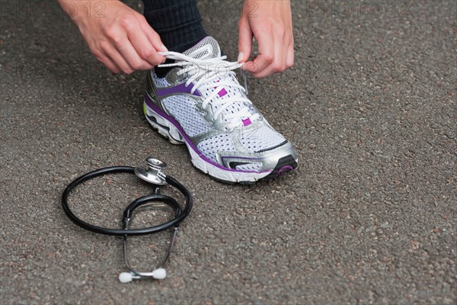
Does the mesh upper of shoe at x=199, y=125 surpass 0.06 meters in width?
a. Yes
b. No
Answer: a
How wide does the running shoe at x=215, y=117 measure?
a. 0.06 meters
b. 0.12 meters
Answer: b
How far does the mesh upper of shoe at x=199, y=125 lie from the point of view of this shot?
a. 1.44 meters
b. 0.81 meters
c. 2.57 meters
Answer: a
